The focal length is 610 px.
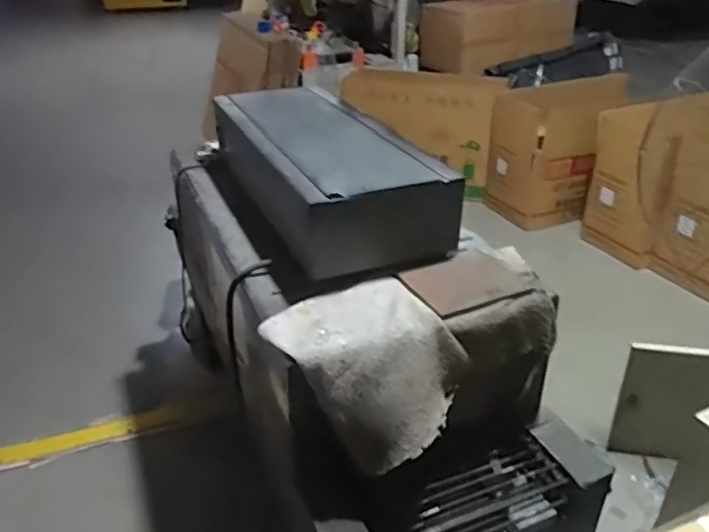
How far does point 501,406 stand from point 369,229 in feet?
1.385

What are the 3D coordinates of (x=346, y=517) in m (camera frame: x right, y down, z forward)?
(-0.013, 0.434, 1.045)

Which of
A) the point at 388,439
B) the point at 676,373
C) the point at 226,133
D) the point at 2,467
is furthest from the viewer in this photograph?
the point at 2,467

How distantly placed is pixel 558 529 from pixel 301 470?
552 mm

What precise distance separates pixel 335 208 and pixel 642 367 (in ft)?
3.031

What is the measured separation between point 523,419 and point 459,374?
24.8 centimetres

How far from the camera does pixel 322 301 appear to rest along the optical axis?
1.123 m

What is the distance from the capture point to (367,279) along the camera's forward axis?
1188 mm

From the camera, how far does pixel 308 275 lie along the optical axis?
114.7 centimetres

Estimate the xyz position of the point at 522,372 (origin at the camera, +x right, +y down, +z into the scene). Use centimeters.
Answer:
(31.6, 20.1, 114.8)

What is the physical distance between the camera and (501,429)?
1191 mm

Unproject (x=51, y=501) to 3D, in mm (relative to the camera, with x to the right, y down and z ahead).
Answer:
(-1038, 807, 2064)

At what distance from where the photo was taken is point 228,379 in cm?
212.9

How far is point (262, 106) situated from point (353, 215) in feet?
2.073

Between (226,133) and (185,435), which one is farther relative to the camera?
(185,435)

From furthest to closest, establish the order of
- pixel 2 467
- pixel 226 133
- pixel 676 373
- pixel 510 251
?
1. pixel 2 467
2. pixel 226 133
3. pixel 676 373
4. pixel 510 251

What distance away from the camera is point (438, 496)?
111.1 cm

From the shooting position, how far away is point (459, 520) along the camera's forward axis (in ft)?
3.664

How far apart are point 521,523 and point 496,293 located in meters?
0.453

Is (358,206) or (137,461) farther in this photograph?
(137,461)

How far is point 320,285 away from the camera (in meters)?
1.164

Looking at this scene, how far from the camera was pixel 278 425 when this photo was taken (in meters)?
1.383

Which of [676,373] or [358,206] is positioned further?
[676,373]
